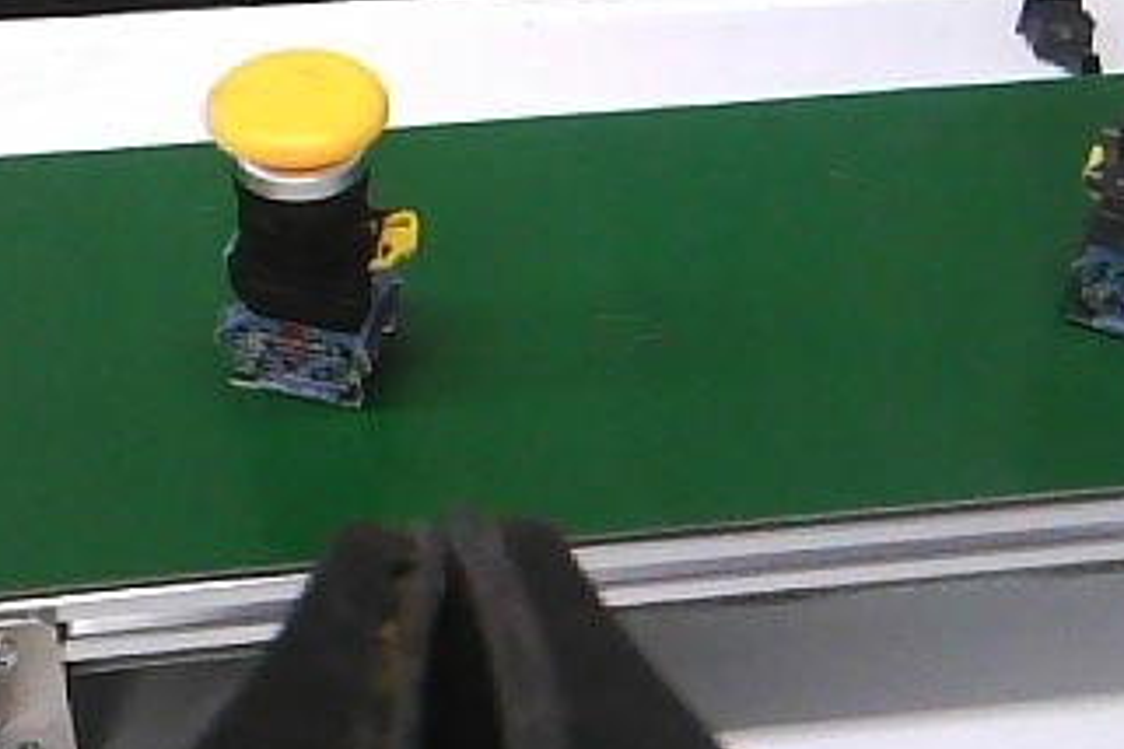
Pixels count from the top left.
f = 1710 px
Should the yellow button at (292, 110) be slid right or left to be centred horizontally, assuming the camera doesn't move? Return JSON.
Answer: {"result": "right"}
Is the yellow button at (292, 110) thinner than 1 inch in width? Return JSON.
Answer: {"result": false}
